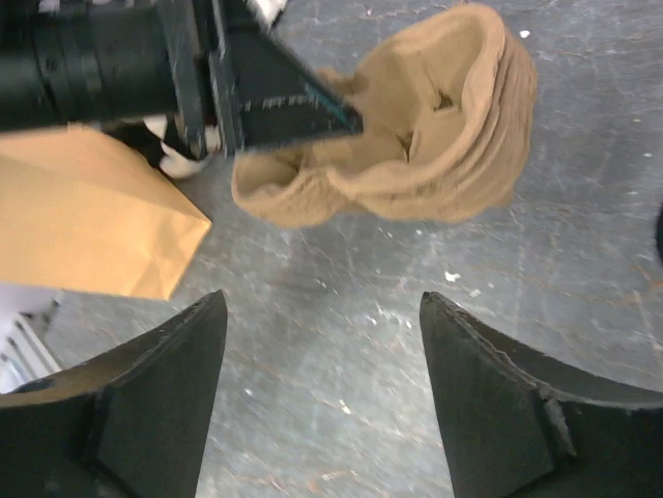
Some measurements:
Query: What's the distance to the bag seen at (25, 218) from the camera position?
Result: about 0.357 m
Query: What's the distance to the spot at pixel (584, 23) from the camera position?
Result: about 0.336 m
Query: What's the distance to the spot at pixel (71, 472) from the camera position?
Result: about 0.060 m
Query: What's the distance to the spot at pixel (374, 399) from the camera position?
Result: about 0.370 m
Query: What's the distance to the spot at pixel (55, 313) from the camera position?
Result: about 0.650 m
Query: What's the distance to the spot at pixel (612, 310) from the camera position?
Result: about 0.295 m
